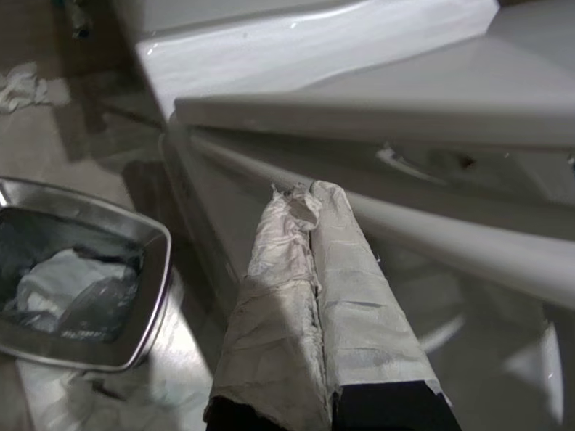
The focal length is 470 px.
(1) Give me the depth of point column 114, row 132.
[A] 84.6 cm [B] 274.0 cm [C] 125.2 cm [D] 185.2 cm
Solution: A
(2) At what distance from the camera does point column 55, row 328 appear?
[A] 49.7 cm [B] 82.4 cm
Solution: A
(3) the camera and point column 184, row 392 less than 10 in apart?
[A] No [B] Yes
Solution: A
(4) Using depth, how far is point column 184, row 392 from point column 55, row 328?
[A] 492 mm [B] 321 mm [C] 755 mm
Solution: B
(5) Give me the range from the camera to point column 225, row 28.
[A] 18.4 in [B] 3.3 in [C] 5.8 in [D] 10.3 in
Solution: A
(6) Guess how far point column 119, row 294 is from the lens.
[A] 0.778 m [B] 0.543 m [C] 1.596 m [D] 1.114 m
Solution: B
